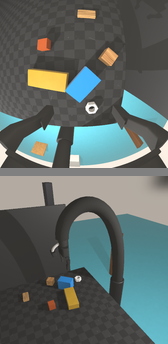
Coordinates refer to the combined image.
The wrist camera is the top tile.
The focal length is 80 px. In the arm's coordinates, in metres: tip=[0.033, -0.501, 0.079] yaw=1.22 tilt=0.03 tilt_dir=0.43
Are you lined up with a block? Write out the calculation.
Block: pixel (82, 84)
Spot straight below the gripper: (81, 88)
Error right in the picture ≈ 0.002 m
Error up in the picture ≈ 0.009 m
Picture right, in the arm's axes = (cos(yaw), sin(yaw)) = (cos(1.22), sin(1.22)) = (0.344, 0.939)
Picture up, in the arm's axes = (-sin(yaw), cos(yaw)) = (-0.939, 0.344)
Move = error right × picture right + error up × picture up = 0.002 × (0.344, 0.939) + 0.009 × (-0.939, 0.344) = (-0.008, 0.005) m
Goal = tip + move = (0.033, -0.501) + (-0.008, 0.005) = (0.025, -0.496) m
Distance to move = √((-0.008)² + 0.005²) = 0.009 m
Lined up (within 0.02 m)? 0.009 < 0.02, so yes
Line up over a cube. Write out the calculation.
Cube: pixel (108, 57)
Spot straight below the gripper: (81, 88)
Error right in the picture ≈ 0.075 m
Error up in the picture ≈ 0.082 m
Picture right, in the arm's axes = (cos(yaw), sin(yaw)) = (cos(1.22), sin(1.22)) = (0.344, 0.939)
Picture up, in the arm's axes = (-sin(yaw), cos(yaw)) = (-0.939, 0.344)
Move = error right × picture right + error up × picture up = 0.075 × (0.344, 0.939) + 0.082 × (-0.939, 0.344) = (-0.051, 0.099) m
Goal = tip + move = (0.033, -0.501) + (-0.051, 0.099) = (-0.018, -0.402) m
Distance to move = √((-0.051)² + 0.099²) = 0.111 m
Lined up to begin with (within 0.02 m)? 0.111 ≥ 0.02, so no
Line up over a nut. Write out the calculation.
Nut: pixel (91, 110)
Spot straight below the gripper: (81, 88)
Error right in the picture ≈ 0.037 m
Error up in the picture ≈ -0.104 m
Picture right, in the arm's axes = (cos(yaw), sin(yaw)) = (cos(1.22), sin(1.22)) = (0.344, 0.939)
Picture up, in the arm's axes = (-sin(yaw), cos(yaw)) = (-0.939, 0.344)
Move = error right × picture right + error up × picture up = 0.037 × (0.344, 0.939) + (-0.104) × (-0.939, 0.344) = (0.110, -0.001) m
Goal = tip + move = (0.033, -0.501) + (0.110, -0.001) = (0.143, -0.502) m
Distance to move = √(0.110² + (-0.001)²) = 0.110 m
Lined up to begin with (within 0.02 m)? 0.110 ≥ 0.02, so no
